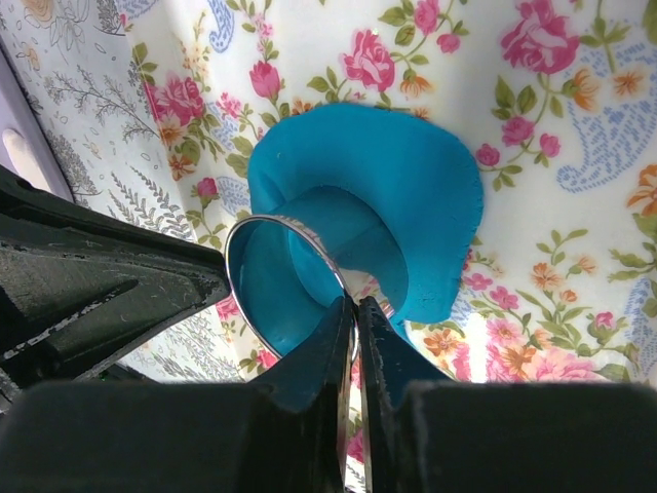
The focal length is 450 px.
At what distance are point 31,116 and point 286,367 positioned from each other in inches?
13.29

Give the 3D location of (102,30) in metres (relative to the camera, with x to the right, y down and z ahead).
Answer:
(-0.116, -0.111, 0.235)

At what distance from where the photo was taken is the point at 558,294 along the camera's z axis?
0.143 metres

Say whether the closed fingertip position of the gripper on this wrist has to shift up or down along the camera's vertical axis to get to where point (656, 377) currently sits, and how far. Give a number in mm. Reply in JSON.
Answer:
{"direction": "down", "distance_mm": 18}

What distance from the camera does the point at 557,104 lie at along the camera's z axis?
0.386 ft

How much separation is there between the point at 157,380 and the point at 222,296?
0.314 m

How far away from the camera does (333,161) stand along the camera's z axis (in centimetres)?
17.0

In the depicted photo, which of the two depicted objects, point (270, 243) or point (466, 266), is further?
point (270, 243)

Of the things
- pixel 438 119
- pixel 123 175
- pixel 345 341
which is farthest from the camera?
pixel 123 175

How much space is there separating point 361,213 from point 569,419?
0.454 ft

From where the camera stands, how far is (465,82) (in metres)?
0.130

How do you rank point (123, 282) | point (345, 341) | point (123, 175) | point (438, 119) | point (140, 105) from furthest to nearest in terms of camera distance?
point (123, 175)
point (140, 105)
point (123, 282)
point (438, 119)
point (345, 341)

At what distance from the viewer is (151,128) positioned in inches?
9.86

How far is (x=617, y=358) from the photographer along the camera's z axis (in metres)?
0.141

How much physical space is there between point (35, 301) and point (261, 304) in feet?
0.264

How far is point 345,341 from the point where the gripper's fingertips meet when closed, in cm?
4.5

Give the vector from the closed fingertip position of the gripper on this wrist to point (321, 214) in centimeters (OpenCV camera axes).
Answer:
(-1.2, -3.2, 1.4)

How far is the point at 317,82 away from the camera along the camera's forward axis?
6.41 inches

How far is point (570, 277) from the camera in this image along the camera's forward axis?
0.452ft

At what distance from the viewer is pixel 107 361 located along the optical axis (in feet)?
0.573

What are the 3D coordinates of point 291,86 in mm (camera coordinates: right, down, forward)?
(-14, -61, 171)

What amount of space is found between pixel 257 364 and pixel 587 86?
0.242m

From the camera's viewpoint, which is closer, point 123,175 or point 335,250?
point 335,250

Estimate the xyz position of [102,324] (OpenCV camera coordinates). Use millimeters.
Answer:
(-86, 30, 174)

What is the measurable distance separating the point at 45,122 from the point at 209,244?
181 millimetres

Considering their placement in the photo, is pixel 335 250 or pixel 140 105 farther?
pixel 140 105

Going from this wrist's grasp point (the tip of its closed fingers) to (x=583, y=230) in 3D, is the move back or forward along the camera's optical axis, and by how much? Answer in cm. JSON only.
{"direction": "back", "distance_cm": 2.0}
